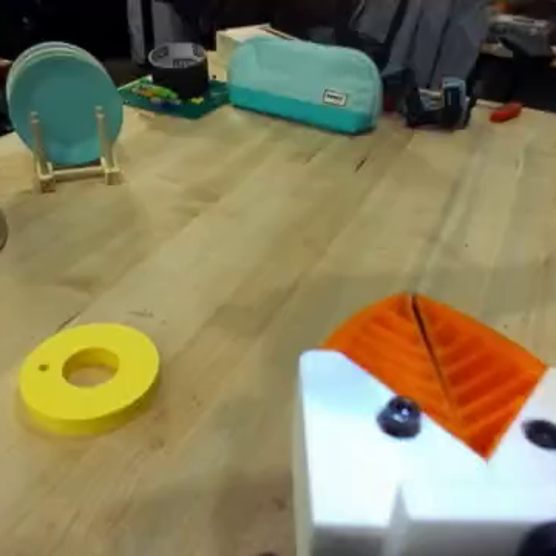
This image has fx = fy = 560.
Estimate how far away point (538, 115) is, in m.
0.853
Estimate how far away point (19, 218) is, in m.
0.548
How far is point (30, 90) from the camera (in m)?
0.584
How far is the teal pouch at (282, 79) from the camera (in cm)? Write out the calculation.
Real size ≈ 22.1 cm
Edge pixels: (229, 71), (380, 96)
Size in the image = √((380 - 229)² + (96 - 71)²) = 153 px
Depth = focal length · real size / size in the image = 560 · 22.1 / 153 = 80.9 cm
